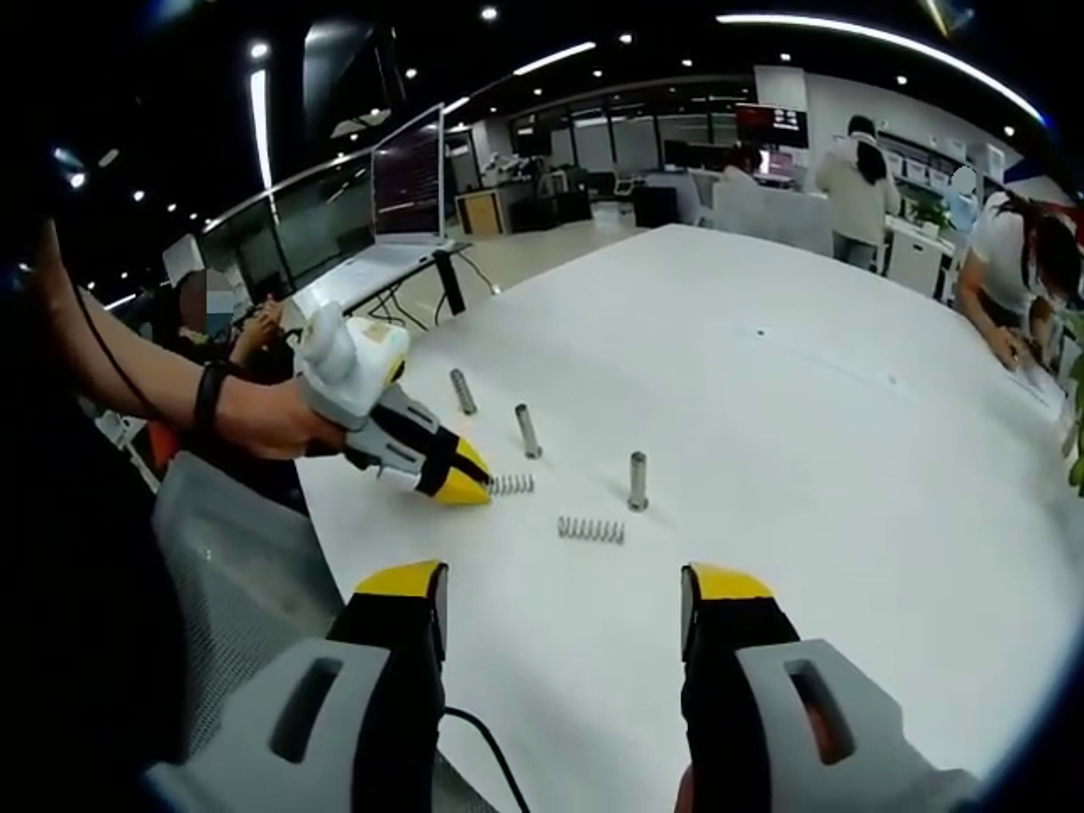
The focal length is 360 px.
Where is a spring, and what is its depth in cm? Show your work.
Location: (569, 525)
Edge pixels: (557, 526), (624, 533)
Apparent size = √((624 - 557)² + (533 - 526)²) = 67 px
Physical size ≈ 5.3 cm
Distance from the camera = focal length · physical size / apparent size = 360 · 5.3 / 67 = 28.5 cm
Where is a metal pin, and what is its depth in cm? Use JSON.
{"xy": [532, 447], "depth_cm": 33.4}
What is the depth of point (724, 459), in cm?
29.9
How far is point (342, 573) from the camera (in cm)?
26.2
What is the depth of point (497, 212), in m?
4.452
